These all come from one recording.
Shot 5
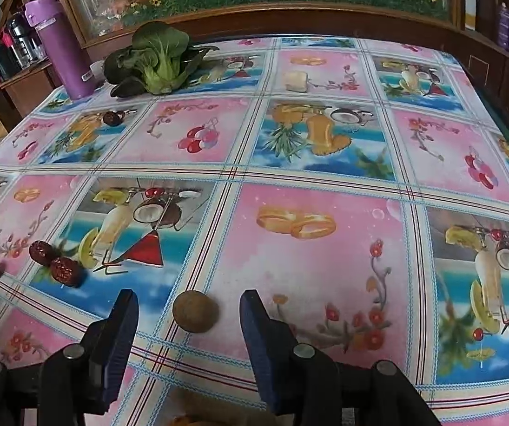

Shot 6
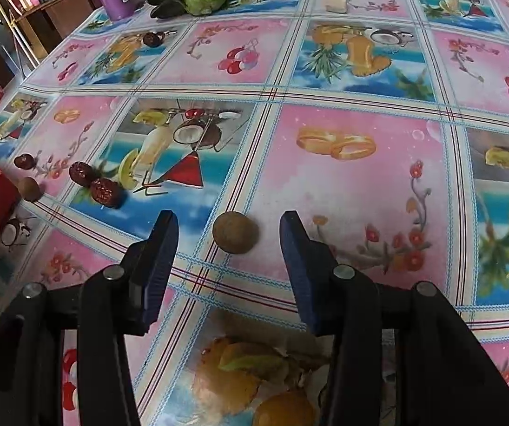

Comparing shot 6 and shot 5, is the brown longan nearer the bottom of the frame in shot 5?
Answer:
yes
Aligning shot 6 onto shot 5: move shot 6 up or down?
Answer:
down
